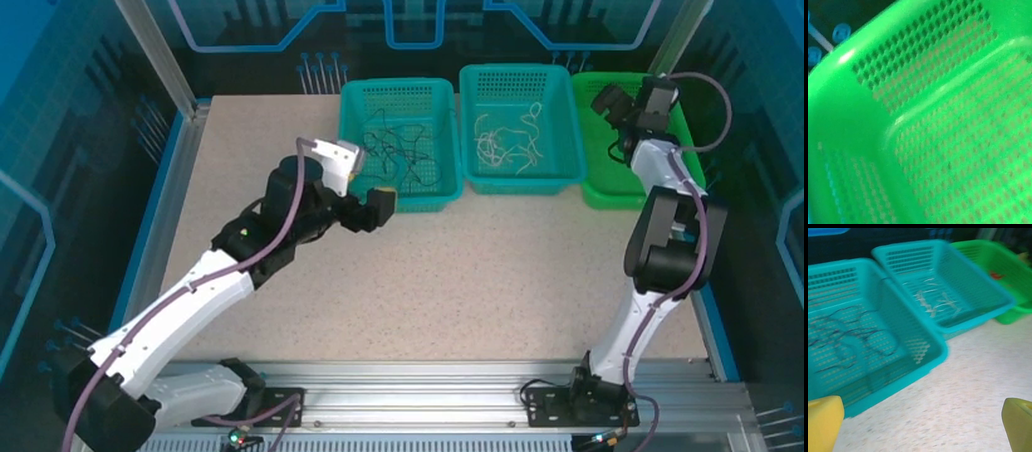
point-to-point distance the spot at pixel column 953, row 19–the green basket at column 852, row 49: 3.6 inches.
point-to-point distance the spot at pixel column 1004, row 24–the spot at pixel column 926, row 97: 4.1 inches.
point-to-point distance the spot at pixel column 851, row 131–the spot at pixel column 866, row 176: 1.8 inches.
